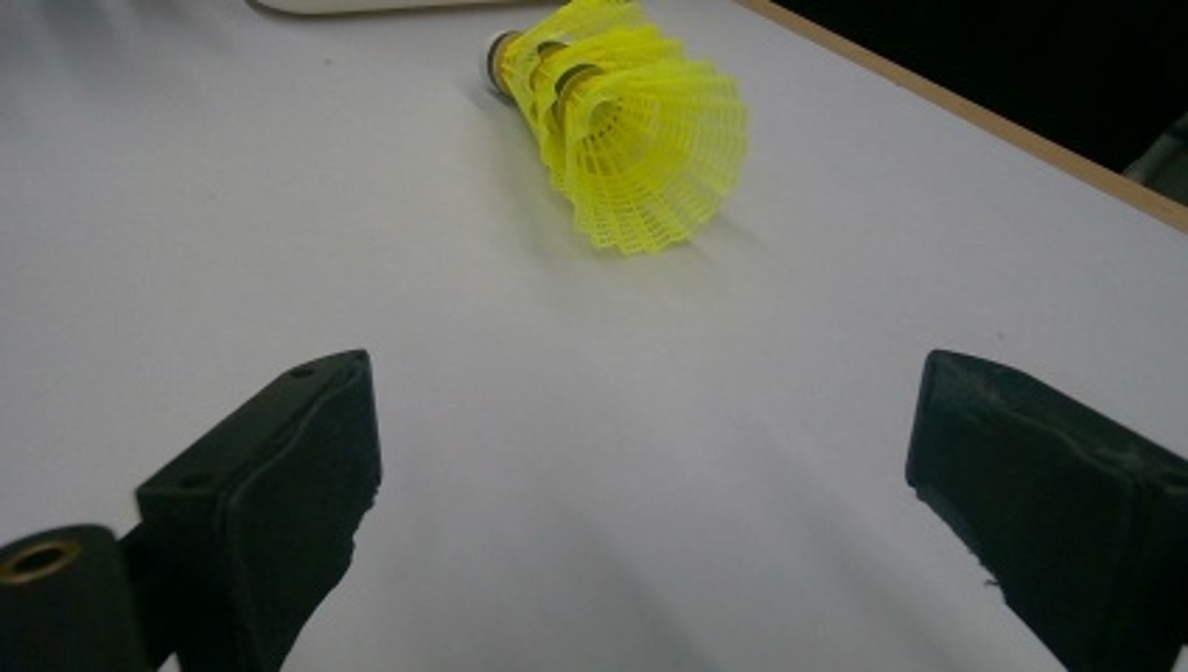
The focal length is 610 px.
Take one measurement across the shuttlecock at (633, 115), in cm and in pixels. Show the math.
True size ≈ 6.4 cm
Edge pixels: (544, 166), (717, 68)
Size in pixels = sqrt((717 - 544)^2 + (166 - 68)^2) = 199 px
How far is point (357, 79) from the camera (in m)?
0.269
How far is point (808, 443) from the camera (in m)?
0.166
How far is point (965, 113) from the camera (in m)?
0.404
